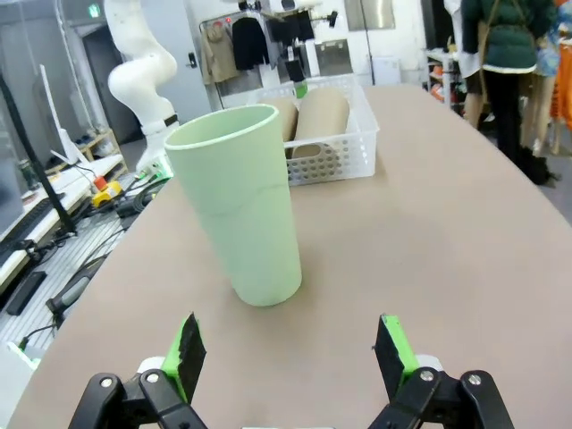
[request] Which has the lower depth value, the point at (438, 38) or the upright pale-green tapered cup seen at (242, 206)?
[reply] the upright pale-green tapered cup seen at (242, 206)
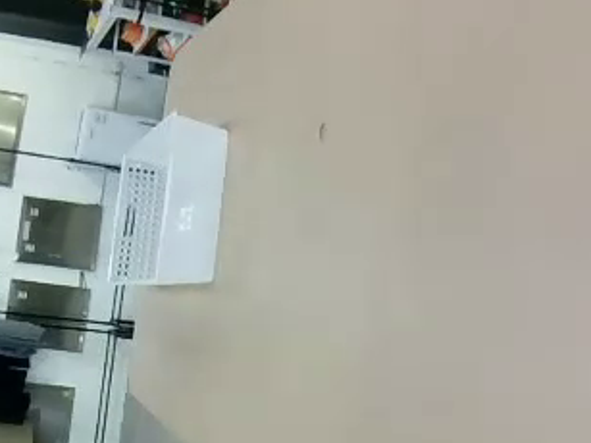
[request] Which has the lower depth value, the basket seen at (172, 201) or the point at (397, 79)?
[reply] the point at (397, 79)
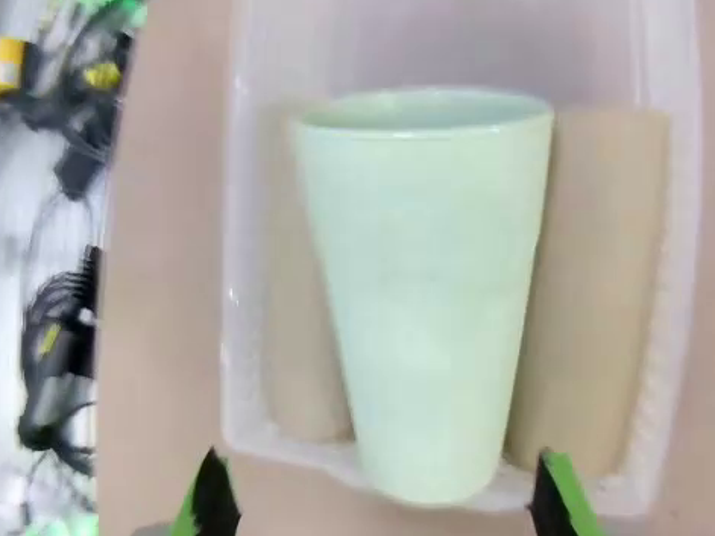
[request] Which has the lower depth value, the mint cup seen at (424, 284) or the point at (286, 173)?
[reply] the mint cup seen at (424, 284)
